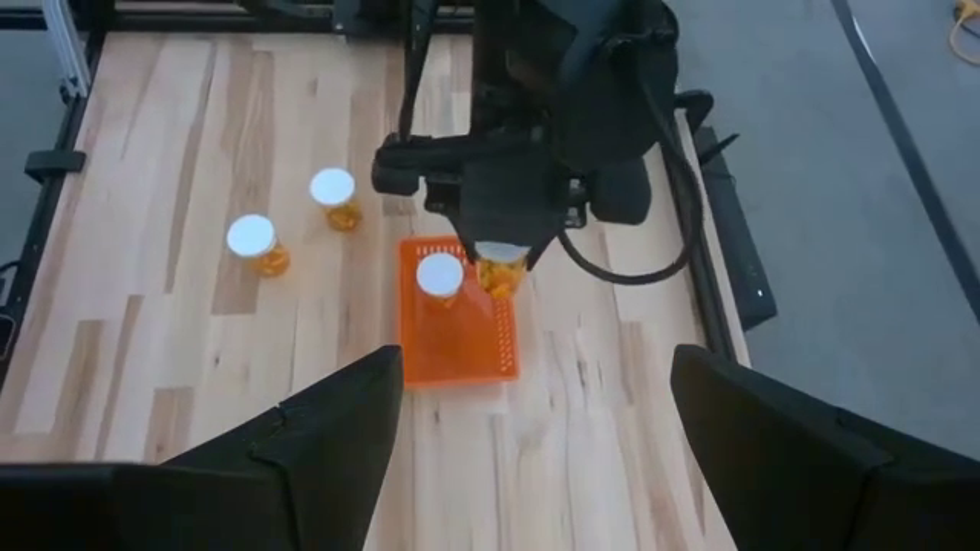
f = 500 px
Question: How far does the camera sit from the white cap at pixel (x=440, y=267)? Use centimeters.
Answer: The depth is 48.9 centimeters.

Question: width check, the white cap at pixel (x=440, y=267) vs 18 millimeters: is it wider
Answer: Yes

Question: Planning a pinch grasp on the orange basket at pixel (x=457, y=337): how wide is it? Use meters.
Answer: 0.121 meters or so.

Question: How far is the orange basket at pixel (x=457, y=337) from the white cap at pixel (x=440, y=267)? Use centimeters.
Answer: Roughly 8.6 centimeters in a straight line.

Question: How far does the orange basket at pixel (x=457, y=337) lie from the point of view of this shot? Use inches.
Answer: About 20.9 inches.

